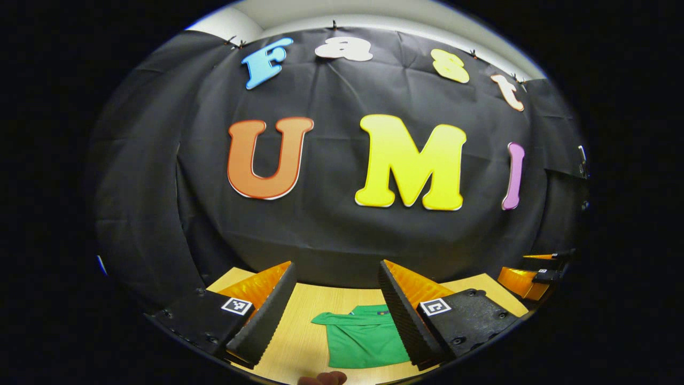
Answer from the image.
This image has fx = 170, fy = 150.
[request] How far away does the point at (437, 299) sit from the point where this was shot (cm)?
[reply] 6.3
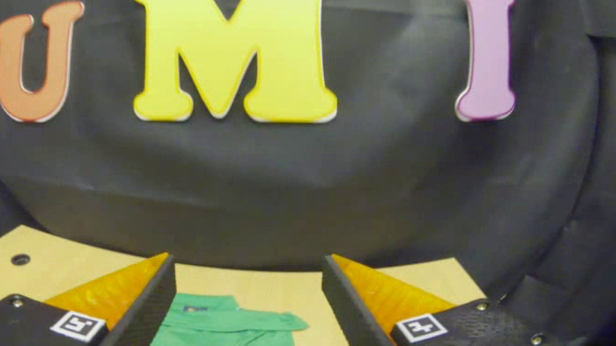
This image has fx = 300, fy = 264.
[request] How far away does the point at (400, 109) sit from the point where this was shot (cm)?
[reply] 45.5
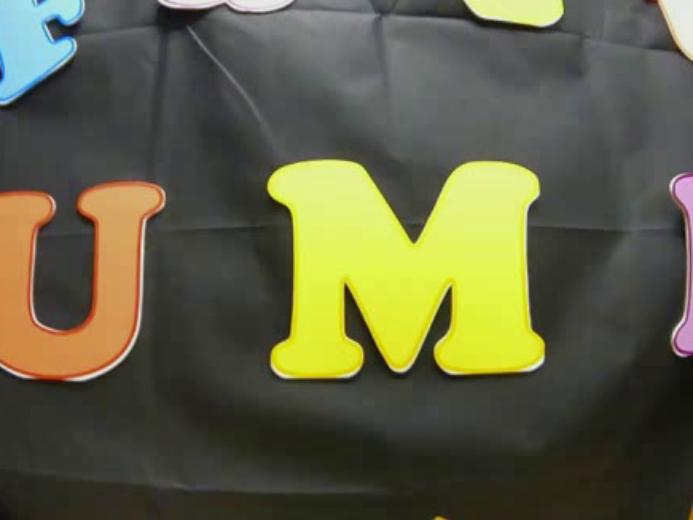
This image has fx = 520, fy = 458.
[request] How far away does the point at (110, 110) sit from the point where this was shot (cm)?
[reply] 64.2
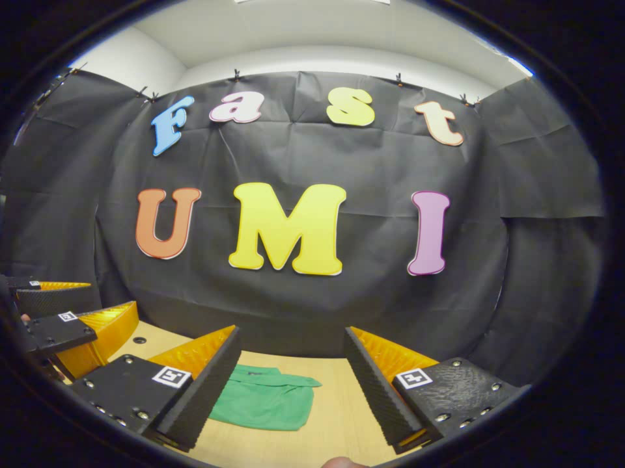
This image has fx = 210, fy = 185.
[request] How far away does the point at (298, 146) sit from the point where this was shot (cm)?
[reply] 67.2
